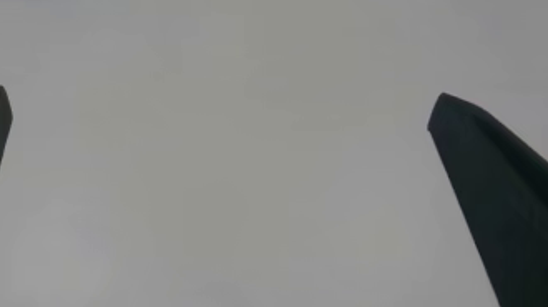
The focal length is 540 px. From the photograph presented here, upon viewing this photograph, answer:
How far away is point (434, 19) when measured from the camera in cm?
41.8

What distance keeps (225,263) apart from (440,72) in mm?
204

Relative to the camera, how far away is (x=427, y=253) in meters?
0.27

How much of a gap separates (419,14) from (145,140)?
235 millimetres

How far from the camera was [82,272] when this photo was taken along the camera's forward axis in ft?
0.81

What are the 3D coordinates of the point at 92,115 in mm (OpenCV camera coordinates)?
(-115, -24, 325)

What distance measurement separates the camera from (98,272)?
0.25 m

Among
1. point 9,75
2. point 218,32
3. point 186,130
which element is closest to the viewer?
point 186,130

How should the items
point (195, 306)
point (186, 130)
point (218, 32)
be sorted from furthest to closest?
point (218, 32)
point (186, 130)
point (195, 306)

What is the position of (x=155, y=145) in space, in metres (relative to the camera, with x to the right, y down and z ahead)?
(-0.070, -0.005, 0.309)

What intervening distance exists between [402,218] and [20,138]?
0.22 m

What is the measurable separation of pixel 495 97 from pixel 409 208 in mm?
114

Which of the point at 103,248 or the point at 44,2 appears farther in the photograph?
the point at 44,2

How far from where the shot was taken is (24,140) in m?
0.31

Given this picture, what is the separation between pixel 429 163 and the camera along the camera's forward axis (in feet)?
1.02

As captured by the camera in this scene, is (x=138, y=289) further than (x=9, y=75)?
No

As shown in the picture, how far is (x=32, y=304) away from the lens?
23.3cm

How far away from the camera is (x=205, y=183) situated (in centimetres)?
29.2

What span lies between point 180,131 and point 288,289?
118 mm

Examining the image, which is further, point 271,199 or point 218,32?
point 218,32

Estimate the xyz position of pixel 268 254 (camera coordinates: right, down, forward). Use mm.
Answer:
(-4, 48, 263)

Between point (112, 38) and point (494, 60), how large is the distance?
0.869ft

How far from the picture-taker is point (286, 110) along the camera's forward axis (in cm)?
33.8
